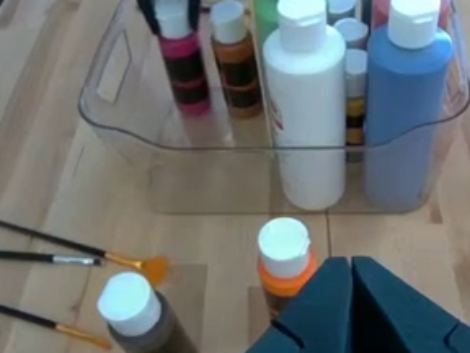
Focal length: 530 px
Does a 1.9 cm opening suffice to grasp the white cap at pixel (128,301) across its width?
Nope.
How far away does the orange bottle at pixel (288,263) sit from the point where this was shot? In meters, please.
0.274 m.
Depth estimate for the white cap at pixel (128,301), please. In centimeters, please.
26.1 cm.
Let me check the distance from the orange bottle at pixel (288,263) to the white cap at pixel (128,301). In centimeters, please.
8.2 cm.
